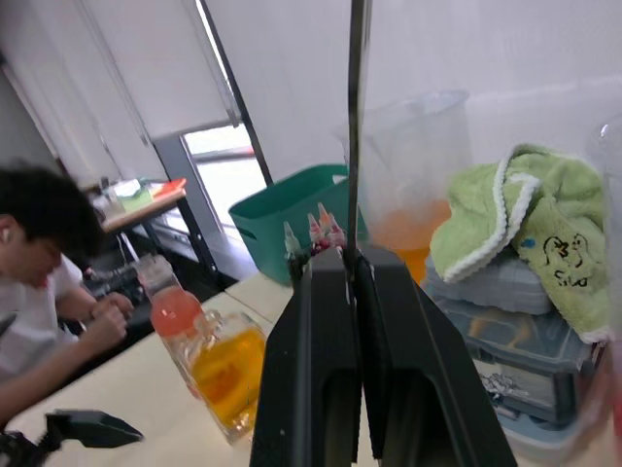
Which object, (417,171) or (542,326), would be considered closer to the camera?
(542,326)

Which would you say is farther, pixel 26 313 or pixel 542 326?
pixel 26 313

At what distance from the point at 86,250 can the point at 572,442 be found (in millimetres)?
991

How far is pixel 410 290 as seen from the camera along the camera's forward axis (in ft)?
0.24

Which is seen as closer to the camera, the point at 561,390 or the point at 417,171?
the point at 561,390

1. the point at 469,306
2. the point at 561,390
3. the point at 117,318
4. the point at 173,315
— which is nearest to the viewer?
the point at 561,390

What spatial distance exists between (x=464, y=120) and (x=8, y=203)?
0.94 m

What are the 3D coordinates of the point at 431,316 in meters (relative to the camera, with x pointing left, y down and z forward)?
(-0.021, 0.015, 0.068)

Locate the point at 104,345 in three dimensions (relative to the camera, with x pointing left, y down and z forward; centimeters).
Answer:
(50.7, 27.9, 91.7)

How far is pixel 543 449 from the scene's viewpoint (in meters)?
0.30

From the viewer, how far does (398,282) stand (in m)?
0.07

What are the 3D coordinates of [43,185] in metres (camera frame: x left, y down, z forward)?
(0.626, -0.107, 0.871)

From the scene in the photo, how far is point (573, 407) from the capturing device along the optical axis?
11.88 inches

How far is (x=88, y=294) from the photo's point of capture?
3.892 feet

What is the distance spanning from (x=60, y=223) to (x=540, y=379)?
0.97 m

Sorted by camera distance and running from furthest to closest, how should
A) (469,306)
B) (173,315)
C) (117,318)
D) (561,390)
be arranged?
(117,318), (173,315), (469,306), (561,390)

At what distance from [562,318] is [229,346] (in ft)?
1.05

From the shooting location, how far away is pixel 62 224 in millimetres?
881

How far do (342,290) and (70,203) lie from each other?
1.01 metres

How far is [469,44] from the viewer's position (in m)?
0.67

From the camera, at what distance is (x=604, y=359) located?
1.038ft

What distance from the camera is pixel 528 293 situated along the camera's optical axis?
1.056 feet

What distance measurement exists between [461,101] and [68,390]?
2.423ft
